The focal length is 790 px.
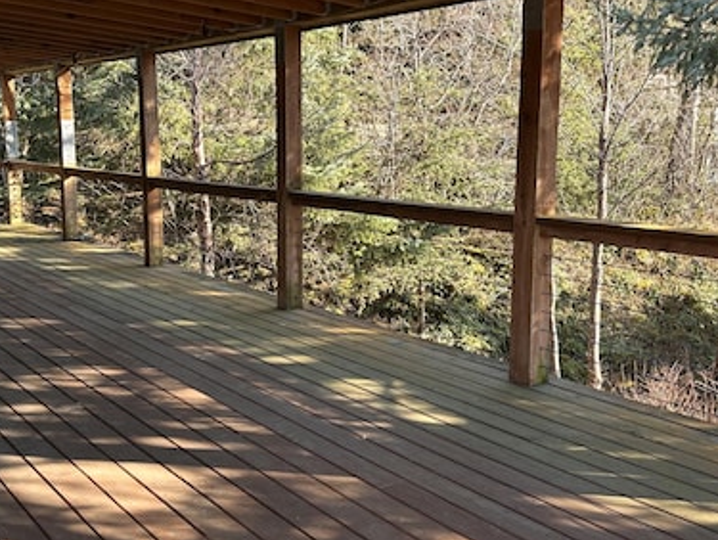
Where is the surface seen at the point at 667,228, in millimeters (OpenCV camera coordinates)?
(1442, -194, 3882)

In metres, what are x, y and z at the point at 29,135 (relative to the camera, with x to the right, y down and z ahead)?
(-7.26, -2.98, 16.84)

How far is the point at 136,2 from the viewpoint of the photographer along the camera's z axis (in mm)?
5769

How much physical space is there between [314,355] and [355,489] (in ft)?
6.74

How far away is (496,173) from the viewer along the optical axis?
1205cm

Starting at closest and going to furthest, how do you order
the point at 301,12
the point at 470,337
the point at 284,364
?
1. the point at 284,364
2. the point at 301,12
3. the point at 470,337

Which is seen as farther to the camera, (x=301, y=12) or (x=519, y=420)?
(x=301, y=12)

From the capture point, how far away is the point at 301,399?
4.30m

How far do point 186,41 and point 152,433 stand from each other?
492 cm

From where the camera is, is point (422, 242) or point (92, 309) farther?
point (422, 242)

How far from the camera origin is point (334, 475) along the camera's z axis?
10.9ft

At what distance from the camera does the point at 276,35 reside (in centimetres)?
629

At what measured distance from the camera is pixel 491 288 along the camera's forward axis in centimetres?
1245

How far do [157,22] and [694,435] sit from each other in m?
5.29

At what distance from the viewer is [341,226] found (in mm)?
12540

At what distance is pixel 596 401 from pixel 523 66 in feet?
6.08

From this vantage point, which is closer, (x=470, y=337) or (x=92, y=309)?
(x=92, y=309)

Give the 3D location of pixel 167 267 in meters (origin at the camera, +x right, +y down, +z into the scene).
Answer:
(-2.11, -0.03, 8.54)

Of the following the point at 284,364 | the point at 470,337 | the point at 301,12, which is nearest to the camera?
the point at 284,364

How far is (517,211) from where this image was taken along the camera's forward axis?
4.56m

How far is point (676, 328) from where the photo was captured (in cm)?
1099

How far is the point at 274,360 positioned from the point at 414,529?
2.31 m

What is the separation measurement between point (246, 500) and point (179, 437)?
0.76 m
